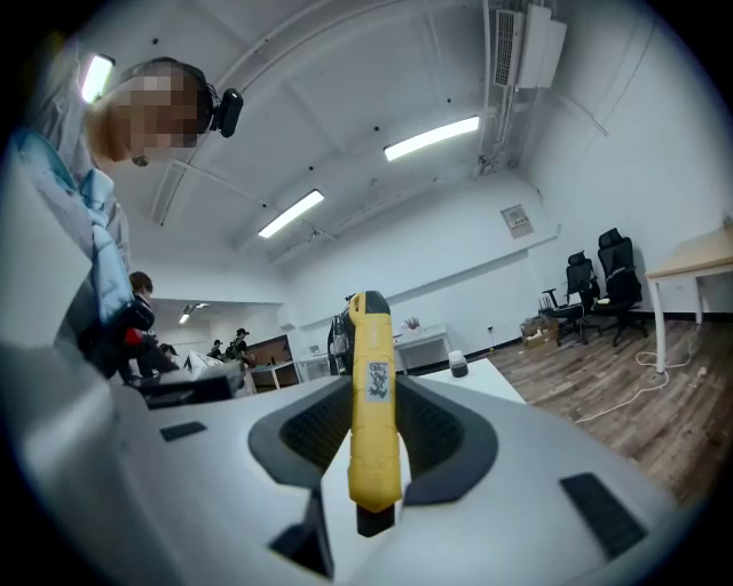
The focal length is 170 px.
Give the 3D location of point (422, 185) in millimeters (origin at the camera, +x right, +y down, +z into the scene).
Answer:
(877, -1856, 2701)

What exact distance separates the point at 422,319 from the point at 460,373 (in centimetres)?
244.8

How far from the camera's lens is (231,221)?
2553 millimetres

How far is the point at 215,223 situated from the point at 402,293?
3.75 m

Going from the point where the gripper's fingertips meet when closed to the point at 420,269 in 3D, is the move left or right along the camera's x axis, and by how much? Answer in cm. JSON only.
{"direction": "right", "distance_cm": 88.1}

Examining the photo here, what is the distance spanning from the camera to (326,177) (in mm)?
2288

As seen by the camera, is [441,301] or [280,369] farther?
[280,369]

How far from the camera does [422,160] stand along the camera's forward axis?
2.41 metres

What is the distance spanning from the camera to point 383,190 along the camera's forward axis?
2862 mm

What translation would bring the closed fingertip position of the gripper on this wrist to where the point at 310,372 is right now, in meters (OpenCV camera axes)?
(-1.477, 1.922, 3.741)

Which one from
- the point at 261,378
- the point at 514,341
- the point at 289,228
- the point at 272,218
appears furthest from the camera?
the point at 261,378

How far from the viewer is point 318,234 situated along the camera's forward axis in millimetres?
3138

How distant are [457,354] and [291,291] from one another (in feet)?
13.65

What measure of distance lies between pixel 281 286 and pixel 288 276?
0.33 m

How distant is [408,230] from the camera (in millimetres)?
3107

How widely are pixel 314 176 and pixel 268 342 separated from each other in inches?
169.75

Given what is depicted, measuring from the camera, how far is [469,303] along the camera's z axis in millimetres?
2742

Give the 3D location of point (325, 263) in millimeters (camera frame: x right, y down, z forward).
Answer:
(-1026, -615, 3739)

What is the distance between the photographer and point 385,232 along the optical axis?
10.722 feet

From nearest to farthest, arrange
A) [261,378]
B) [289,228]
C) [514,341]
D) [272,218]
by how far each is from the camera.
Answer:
1. [514,341]
2. [272,218]
3. [289,228]
4. [261,378]

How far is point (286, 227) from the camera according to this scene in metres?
3.22

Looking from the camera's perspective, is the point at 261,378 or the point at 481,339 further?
the point at 261,378

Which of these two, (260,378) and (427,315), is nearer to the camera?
(427,315)

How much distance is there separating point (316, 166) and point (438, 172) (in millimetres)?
1986

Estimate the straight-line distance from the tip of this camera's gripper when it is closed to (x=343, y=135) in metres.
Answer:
2.76

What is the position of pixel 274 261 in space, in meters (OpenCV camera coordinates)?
(-2.384, -0.731, 3.859)

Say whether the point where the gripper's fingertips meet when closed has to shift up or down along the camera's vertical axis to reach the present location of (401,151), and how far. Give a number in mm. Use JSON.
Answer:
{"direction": "up", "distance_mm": 1683}
